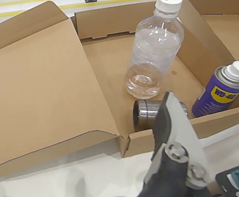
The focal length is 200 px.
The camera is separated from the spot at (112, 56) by 461 mm.
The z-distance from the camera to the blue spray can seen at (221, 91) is 324 mm.
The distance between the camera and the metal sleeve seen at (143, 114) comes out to 320 mm.
